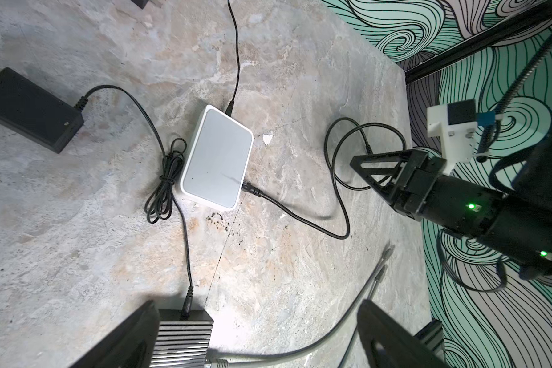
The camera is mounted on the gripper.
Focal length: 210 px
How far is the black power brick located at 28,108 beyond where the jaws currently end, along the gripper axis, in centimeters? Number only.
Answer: 10.5
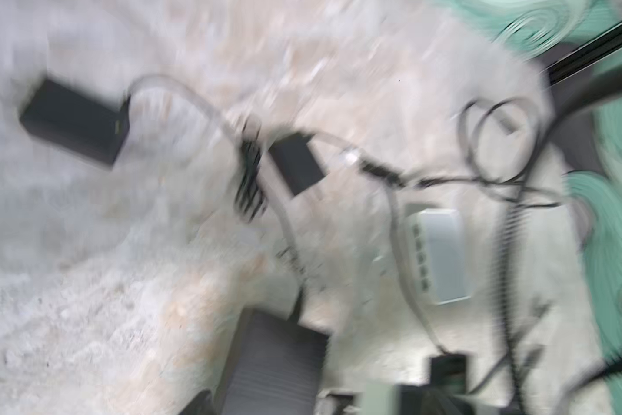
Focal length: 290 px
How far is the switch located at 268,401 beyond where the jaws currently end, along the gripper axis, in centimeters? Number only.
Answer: 6.6
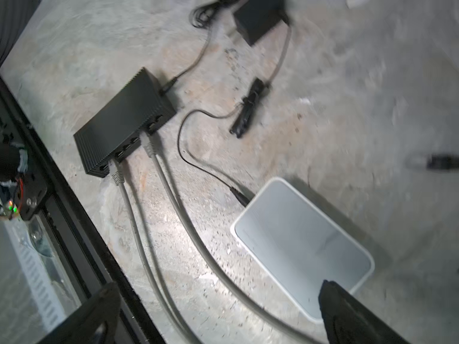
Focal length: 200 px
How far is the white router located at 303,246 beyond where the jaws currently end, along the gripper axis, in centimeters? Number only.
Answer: 7.5
